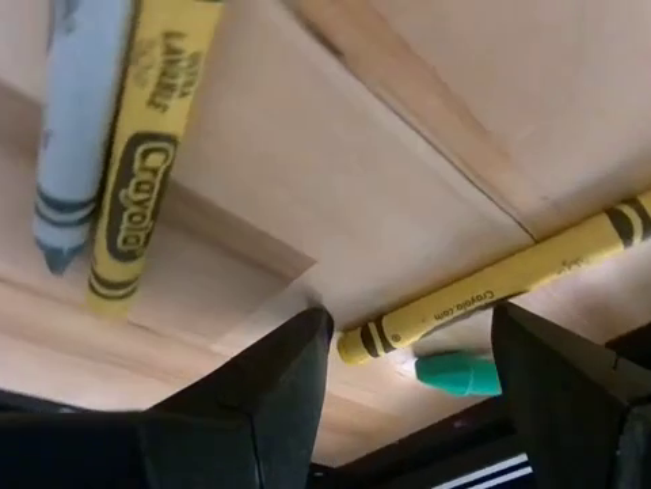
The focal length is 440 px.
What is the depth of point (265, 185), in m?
0.07
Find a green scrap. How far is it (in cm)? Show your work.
Location: (455, 374)
Endpoints: (458, 351), (458, 395)
Size in pixels = 395 − 351 = 44 px
Real size ≈ 1.2 cm
Distance = focal length × real size / size in pixels = 440 × 1.2 / 44 = 12.0 cm
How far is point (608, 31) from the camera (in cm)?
6.2
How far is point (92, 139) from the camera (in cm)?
6.0
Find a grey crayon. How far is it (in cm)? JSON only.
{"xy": [68, 122], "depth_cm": 5.8}
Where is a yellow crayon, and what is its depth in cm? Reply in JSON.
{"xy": [537, 269], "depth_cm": 8.9}
